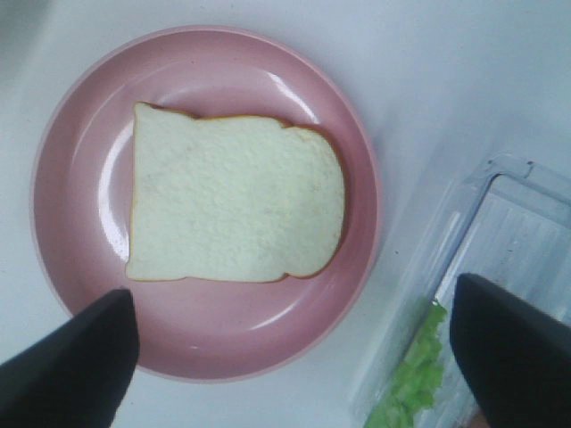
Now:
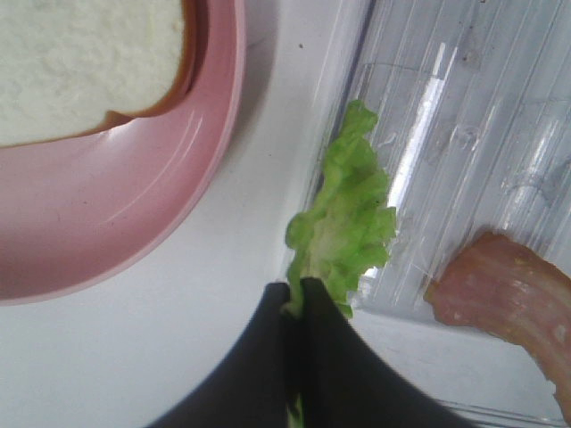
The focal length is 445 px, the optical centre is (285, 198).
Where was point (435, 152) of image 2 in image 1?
hidden
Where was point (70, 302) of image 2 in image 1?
[203, 391]
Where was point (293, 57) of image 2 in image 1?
[390, 257]
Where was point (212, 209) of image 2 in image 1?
[319, 343]
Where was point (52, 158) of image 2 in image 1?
[229, 289]
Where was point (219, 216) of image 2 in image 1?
[322, 348]
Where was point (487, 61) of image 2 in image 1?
[510, 283]
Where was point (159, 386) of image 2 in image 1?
out of view
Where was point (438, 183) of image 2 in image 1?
hidden
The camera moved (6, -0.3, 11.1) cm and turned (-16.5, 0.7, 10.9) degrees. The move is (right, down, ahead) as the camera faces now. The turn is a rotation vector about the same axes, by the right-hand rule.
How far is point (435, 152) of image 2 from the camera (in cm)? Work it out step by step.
In image 1: hidden, so can't triangulate
Depth ~ 19.2 cm
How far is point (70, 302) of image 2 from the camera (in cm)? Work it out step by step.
In image 1: (203, 391)
Lens distortion: small
With the camera's turn undone = (203, 391) rotated by (16.5, -0.7, -10.9) degrees = (228, 264)
Shift in x = 228 - 70 = 158 px
Pixels from centre = 228 - 285 = -57 px
Depth = (focal length * move right - pixels from centre * move ahead) / shift = (445 * 6 - (-57) * 11.1) / 158 = (2670 - (-632.7)) / 158 = 3302.7 / 158 = 20.9 cm
